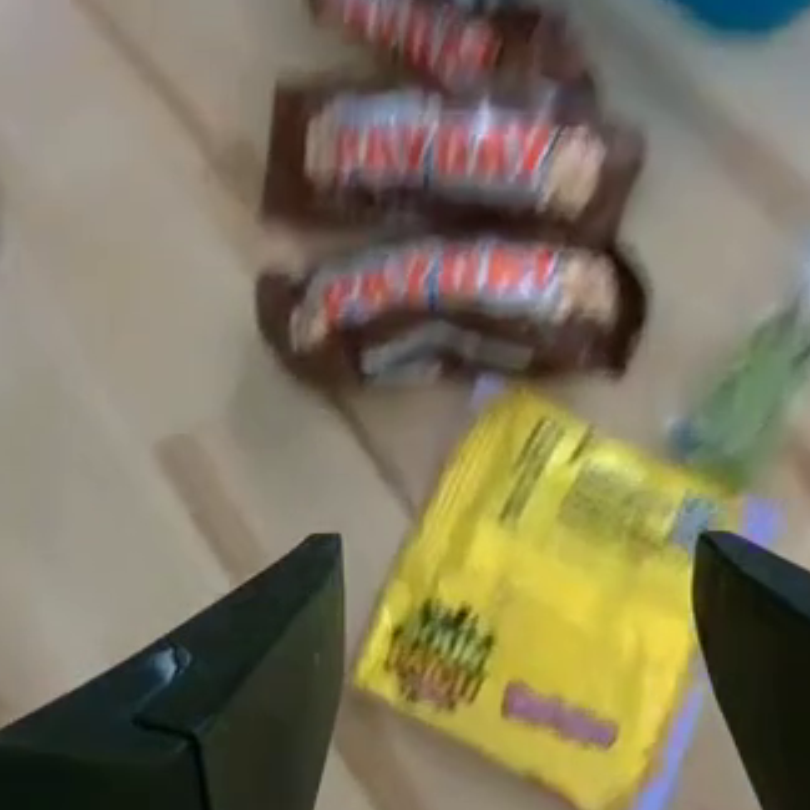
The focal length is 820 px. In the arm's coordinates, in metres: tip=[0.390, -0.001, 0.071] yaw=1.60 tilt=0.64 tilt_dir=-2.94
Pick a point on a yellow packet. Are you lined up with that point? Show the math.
Yellow packet: at (544, 606)
Spot straight below the gripper: (559, 612)
Offset right in the picture ~ -0.003 m
Offset up in the picture ~ 0.001 m
Picture right, in the arm's axes = (cos(yaw), sin(yaw)) = (cos(1.60), sin(1.60)) = (-0.029, 1.000)
Picture up, in the arm's axes = (-sin(yaw), cos(yaw)) = (-1.000, -0.029)
Move = offset right * picture right + offset up * picture up = -0.003 * (-0.029, 1.000) + 0.001 * (-1.000, -0.029) = (-0.001, -0.003) m
New position = tip + move = (0.390, -0.001) + (-0.001, -0.003) = (0.389, -0.004) m
Distance to move = sqrt((-0.001)**2 + (-0.003)**2) = 0.003 m
Lined up (within 0.02 m)? 0.003 < 0.02, so yes
